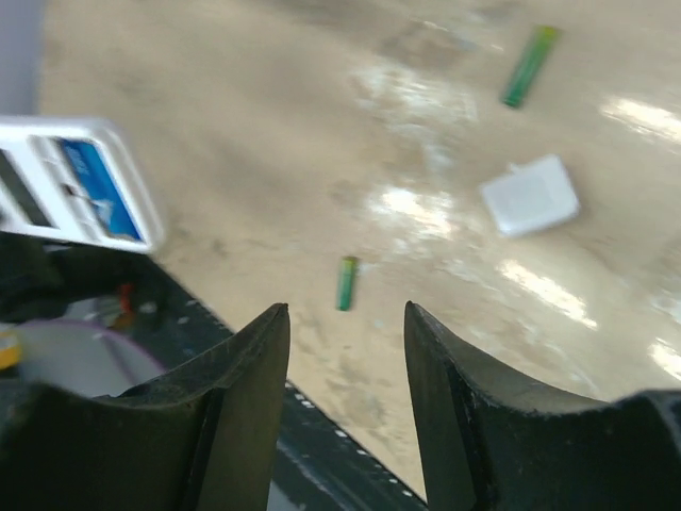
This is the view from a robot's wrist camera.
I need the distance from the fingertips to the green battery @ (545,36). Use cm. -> 19.3
